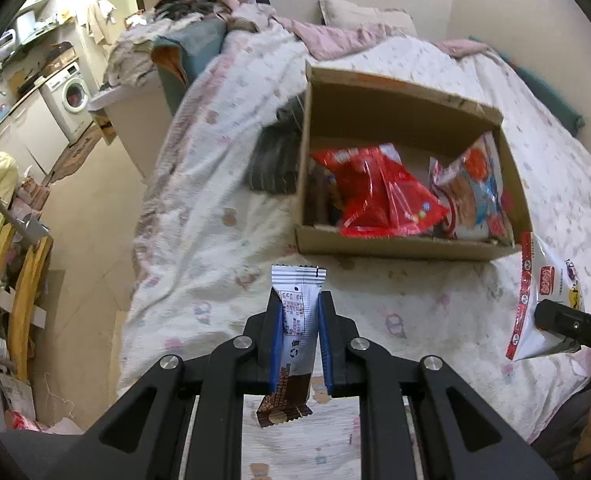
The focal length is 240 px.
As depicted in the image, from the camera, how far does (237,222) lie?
11.98 inches

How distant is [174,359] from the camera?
67mm

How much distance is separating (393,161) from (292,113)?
6.75 inches

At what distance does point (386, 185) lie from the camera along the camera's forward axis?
0.630 feet

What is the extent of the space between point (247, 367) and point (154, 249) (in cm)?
28.8

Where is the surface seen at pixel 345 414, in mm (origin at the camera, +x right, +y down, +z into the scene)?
(45, 161, 175)

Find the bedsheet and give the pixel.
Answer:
(220, 236)

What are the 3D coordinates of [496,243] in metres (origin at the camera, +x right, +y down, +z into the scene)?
(0.204, 0.004, 0.182)

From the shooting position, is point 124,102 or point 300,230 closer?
point 300,230

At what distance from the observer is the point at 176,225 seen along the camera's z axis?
0.307 metres

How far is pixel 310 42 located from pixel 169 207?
727mm

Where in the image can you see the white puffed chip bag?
(541,294)

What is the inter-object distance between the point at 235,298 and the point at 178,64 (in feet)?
1.421

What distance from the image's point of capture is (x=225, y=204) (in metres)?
0.310

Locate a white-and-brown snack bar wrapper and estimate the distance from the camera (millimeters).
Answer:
[296,330], 106 millimeters

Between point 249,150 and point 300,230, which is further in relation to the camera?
point 249,150

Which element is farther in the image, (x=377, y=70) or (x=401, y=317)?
(x=377, y=70)

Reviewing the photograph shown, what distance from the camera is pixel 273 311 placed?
98mm

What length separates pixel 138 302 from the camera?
9.83 inches

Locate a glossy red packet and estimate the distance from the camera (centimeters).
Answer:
[380,193], 18.9 centimeters

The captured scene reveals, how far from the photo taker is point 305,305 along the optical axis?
0.363 ft

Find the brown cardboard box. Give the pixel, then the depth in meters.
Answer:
[400, 248], 0.212 meters
